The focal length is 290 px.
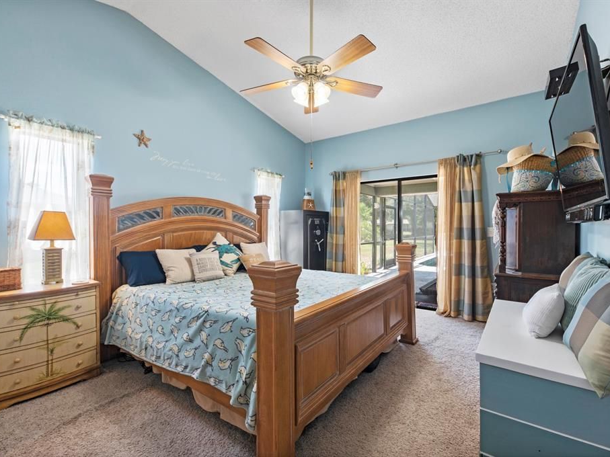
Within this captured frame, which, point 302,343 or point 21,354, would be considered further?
point 21,354

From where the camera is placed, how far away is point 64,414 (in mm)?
2016

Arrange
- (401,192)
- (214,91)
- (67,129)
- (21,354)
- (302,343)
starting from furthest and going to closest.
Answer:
(401,192), (214,91), (67,129), (21,354), (302,343)

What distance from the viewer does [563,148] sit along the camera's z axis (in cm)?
170

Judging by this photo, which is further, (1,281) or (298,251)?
(298,251)

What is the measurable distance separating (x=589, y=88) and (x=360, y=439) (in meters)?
2.07

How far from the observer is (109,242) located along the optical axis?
279 centimetres

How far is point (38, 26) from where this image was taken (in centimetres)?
257

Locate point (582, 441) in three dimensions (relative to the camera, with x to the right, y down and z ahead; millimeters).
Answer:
(932, 715, 946)

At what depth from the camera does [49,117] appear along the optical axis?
8.57 ft

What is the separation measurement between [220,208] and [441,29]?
10.4ft

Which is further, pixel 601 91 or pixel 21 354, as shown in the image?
pixel 21 354

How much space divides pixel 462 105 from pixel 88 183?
4503 mm

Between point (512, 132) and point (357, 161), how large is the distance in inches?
87.2

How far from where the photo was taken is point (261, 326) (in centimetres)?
141

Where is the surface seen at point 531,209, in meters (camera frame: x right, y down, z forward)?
(1.82, -0.15, 2.28)

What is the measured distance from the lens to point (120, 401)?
2.15 m

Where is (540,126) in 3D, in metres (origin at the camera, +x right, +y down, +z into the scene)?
(2.88, -1.25, 3.47)

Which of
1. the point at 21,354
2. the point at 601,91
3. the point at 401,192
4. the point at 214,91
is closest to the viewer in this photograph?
the point at 601,91

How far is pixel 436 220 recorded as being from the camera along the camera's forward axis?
440 centimetres

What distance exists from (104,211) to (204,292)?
1249 millimetres

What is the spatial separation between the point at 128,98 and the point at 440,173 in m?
3.97

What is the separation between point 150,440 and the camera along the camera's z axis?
5.75ft
